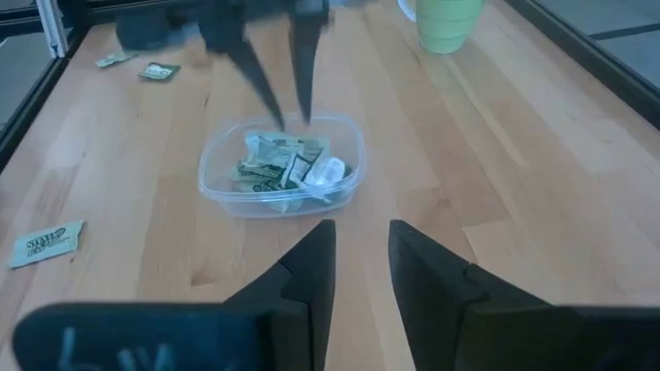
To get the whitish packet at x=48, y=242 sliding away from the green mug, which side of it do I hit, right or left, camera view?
right
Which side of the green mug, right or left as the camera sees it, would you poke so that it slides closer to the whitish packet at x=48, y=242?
right
